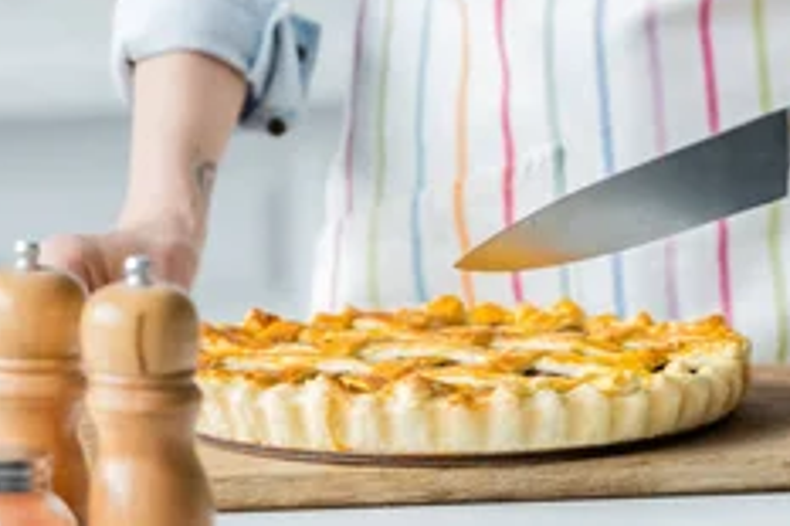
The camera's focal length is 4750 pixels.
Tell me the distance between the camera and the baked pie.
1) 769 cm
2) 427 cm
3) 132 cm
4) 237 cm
4)
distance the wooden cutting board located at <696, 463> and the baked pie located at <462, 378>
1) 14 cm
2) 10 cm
1)
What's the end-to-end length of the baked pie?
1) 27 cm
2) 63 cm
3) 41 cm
1)
